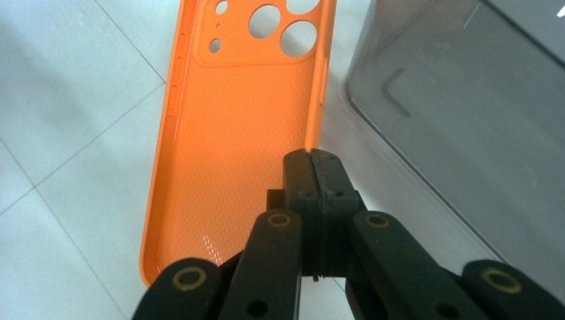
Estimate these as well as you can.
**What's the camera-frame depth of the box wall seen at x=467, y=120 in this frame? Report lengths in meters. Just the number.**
0.153

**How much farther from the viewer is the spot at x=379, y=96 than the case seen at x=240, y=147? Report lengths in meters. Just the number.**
0.043

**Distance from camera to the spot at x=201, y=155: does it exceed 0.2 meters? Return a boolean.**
False

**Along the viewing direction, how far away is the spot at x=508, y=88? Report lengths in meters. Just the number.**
0.156

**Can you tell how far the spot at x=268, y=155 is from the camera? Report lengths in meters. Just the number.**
0.108

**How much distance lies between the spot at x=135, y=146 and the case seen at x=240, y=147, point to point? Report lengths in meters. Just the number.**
0.082

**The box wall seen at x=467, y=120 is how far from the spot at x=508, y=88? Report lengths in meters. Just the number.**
0.030

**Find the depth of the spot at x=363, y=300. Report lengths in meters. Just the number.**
0.066

